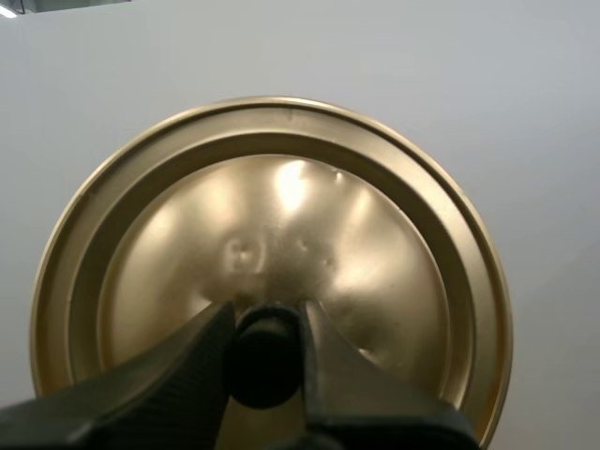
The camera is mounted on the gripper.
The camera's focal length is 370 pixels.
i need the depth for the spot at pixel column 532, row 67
Around 464 millimeters.
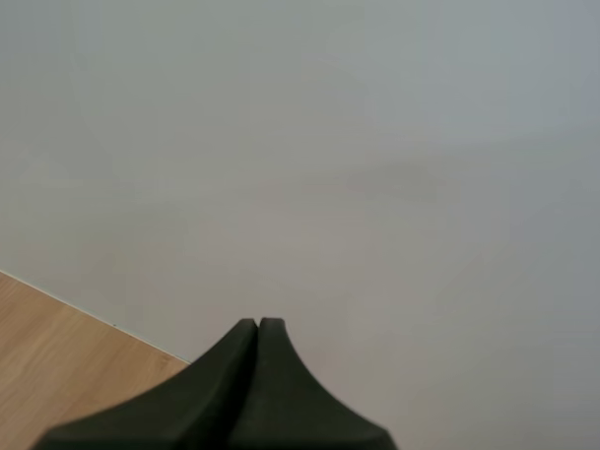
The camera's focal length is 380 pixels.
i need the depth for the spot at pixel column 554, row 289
Around 229 millimeters.
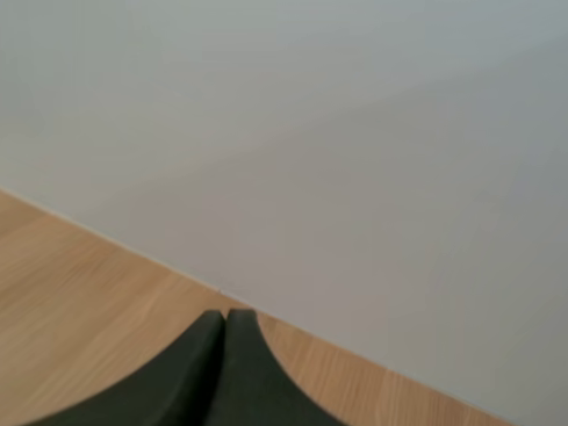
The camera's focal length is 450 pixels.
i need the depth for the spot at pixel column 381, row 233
Around 414 millimeters.
